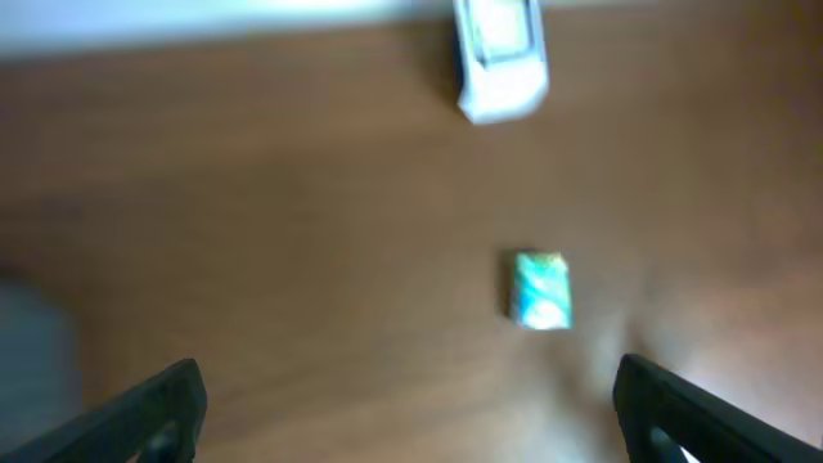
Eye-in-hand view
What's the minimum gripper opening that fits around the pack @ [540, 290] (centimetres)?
6.4 centimetres

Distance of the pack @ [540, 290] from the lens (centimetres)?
45.2 centimetres

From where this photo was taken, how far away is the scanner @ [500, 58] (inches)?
17.4 inches

